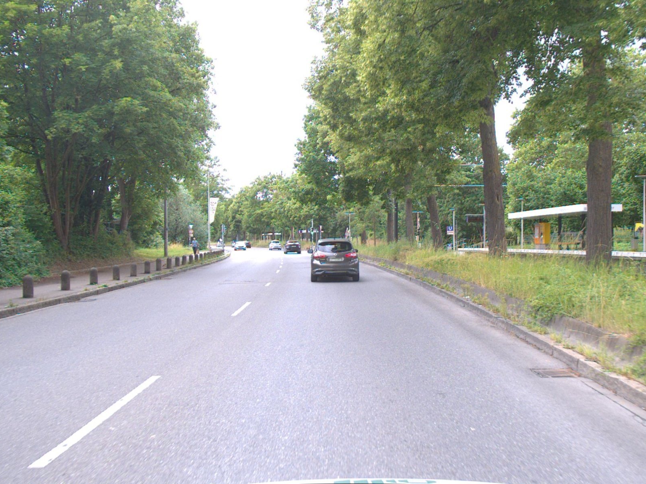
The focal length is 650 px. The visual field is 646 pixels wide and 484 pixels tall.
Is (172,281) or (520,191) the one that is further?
(520,191)

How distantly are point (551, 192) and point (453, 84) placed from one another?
4679 centimetres

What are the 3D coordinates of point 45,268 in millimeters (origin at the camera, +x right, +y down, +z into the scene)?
(-10661, 984, 25606)

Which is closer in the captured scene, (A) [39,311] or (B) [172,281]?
(A) [39,311]

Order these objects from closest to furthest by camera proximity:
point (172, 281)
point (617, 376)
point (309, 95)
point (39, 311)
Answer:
1. point (617, 376)
2. point (39, 311)
3. point (309, 95)
4. point (172, 281)

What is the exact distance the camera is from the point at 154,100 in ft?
89.2

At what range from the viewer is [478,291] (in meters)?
15.6

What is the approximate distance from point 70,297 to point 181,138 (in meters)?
15.2

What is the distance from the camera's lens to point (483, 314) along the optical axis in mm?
13119

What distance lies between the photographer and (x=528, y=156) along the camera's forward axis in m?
68.3

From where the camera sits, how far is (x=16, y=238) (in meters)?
22.4

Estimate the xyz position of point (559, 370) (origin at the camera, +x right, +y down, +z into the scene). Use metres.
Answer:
(2.89, 1.50, 7.87)

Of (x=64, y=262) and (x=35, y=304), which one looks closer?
(x=35, y=304)

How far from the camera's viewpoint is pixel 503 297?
43.4ft

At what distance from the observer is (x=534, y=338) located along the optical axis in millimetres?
9757

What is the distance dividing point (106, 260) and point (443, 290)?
2395cm

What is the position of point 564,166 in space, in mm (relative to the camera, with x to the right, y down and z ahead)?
(23757, -7089, 63070)

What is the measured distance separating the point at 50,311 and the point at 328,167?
143ft

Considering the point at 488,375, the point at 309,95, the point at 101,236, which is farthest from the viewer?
the point at 101,236

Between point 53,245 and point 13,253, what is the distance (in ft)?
25.0

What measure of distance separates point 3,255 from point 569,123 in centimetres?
1759

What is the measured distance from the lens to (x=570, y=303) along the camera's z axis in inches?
390

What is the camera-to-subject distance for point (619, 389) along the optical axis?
6.75m
